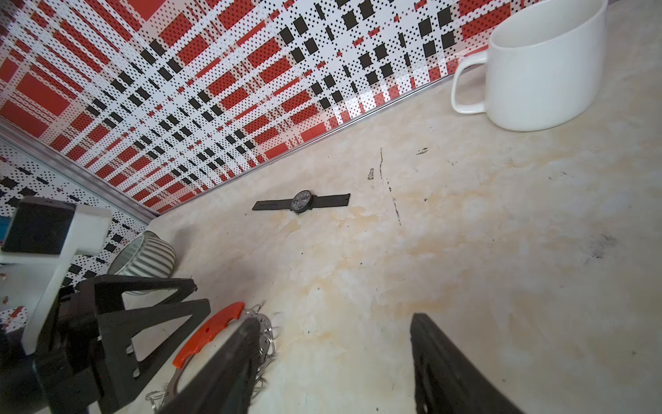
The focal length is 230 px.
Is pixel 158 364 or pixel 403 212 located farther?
pixel 403 212

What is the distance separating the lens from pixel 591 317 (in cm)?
15.1

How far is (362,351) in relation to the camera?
0.21m

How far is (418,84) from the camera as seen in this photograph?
445 mm

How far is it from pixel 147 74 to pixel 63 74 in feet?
0.55

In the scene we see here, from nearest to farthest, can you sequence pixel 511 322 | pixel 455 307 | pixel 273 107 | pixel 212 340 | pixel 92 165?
pixel 511 322, pixel 455 307, pixel 212 340, pixel 273 107, pixel 92 165

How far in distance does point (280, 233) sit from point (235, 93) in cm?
32.0

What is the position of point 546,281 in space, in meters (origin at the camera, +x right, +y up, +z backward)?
(0.158, -0.055, -0.172)

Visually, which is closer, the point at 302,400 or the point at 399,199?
the point at 302,400

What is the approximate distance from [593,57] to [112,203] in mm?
1035

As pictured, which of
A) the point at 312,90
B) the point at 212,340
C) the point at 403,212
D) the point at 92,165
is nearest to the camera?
the point at 403,212

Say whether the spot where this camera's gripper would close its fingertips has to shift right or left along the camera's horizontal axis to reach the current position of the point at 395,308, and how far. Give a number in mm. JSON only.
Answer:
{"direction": "right", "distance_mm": 58}

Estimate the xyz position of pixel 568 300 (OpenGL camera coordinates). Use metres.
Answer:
(0.163, -0.064, -0.161)

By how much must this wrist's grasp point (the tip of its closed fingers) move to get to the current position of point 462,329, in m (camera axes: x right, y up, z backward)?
(0.100, -0.043, -0.086)

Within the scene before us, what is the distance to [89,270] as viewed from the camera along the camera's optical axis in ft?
2.06

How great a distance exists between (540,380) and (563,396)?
11mm

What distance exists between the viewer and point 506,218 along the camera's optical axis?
8.36 inches

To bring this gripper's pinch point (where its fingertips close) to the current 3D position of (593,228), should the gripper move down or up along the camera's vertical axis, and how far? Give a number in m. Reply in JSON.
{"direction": "up", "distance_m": 0.032}

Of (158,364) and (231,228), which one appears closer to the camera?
(158,364)

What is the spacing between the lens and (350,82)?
0.47m

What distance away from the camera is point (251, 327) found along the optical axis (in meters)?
0.09

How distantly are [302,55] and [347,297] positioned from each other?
0.41 meters

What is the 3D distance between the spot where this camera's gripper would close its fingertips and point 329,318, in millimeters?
160

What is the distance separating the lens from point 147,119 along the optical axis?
1.786 feet

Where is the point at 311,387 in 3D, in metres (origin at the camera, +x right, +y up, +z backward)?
(-0.022, -0.158, -0.211)

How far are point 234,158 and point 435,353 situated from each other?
648mm

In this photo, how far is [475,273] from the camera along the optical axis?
0.20 meters
